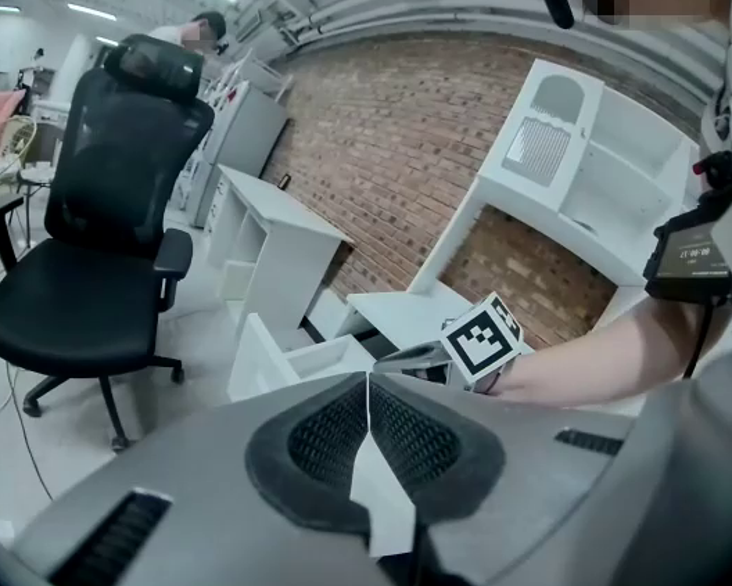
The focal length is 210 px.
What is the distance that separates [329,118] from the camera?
1436mm

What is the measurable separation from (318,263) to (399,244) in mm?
485

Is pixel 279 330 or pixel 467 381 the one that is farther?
pixel 279 330

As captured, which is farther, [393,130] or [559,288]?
[393,130]

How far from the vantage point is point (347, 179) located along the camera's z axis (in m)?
1.33

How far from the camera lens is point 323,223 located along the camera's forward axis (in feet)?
4.20

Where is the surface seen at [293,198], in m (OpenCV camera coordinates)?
(-0.621, -0.790, 1.607)

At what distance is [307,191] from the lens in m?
1.56

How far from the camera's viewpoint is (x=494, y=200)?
2.447ft

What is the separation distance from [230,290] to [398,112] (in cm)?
158.6

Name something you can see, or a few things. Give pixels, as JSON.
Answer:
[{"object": "drawer", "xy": [293, 362]}]

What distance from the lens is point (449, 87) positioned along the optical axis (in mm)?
890

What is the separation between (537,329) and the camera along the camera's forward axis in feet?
2.58

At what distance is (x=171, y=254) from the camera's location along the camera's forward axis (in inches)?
15.38

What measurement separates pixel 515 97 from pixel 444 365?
56.06 inches

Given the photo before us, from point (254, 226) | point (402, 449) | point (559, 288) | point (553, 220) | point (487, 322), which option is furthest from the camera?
point (254, 226)

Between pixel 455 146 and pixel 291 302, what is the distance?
131.5cm

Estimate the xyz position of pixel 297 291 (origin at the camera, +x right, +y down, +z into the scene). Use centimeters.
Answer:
(-40.8, -0.4, 121.7)
